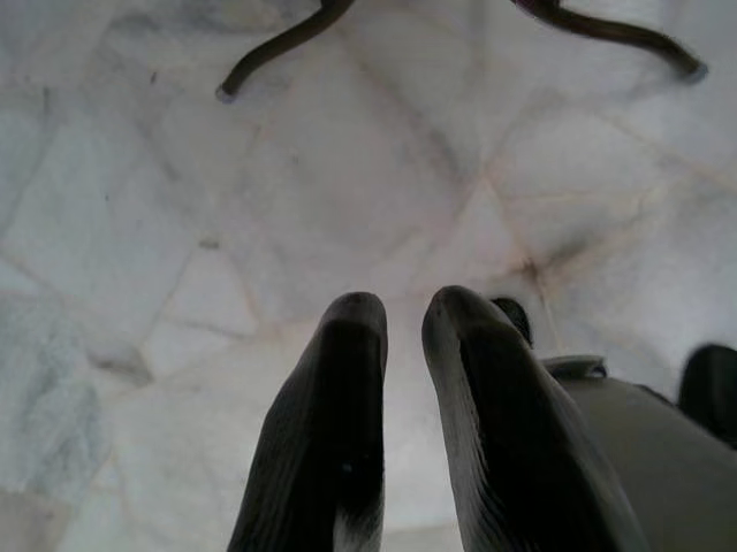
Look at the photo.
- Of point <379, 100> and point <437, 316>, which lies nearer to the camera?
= point <437, 316>
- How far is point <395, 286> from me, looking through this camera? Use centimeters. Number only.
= 67
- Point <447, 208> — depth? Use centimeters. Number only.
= 66
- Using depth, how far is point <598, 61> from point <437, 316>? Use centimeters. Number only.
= 67
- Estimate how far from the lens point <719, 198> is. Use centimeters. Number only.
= 60
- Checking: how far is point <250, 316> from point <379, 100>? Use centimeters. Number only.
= 37
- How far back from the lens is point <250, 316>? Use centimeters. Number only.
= 71
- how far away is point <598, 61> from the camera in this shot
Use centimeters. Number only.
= 63
